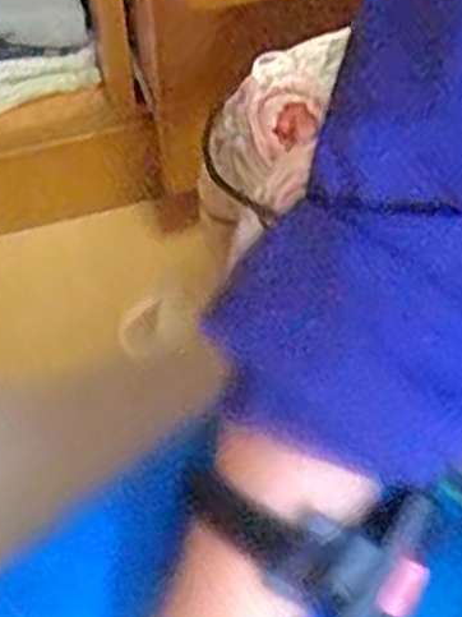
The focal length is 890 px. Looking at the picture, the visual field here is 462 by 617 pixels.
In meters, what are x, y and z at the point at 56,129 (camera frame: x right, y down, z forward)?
(-0.205, -0.208, 1.071)

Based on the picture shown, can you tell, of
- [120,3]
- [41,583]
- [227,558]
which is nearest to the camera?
[227,558]

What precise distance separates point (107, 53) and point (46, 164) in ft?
0.48

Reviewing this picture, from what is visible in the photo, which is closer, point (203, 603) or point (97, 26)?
point (203, 603)

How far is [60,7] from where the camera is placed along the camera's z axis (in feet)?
3.63

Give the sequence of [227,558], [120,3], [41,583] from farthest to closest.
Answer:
1. [120,3]
2. [41,583]
3. [227,558]

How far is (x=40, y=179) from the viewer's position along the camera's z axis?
3.561 feet

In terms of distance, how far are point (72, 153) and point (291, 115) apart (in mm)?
572

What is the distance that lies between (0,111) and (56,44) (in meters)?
0.11

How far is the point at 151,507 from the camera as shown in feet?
1.31

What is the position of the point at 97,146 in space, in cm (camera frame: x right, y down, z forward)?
(-16.2, -19.4, 109.9)

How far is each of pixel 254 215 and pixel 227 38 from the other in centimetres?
35.3

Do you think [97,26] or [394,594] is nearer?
[394,594]

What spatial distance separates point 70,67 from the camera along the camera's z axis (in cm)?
105.5

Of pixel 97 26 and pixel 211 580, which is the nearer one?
pixel 211 580

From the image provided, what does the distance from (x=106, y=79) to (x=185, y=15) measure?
0.29 metres

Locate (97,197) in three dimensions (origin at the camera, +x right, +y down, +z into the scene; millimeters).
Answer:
(-166, -136, 1126)

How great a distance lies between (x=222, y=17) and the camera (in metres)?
0.78

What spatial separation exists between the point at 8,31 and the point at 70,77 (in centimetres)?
8.5

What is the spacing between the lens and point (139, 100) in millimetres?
1093

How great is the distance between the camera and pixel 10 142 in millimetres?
1055

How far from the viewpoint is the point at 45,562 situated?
393 millimetres

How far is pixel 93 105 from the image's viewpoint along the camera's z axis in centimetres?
107.6
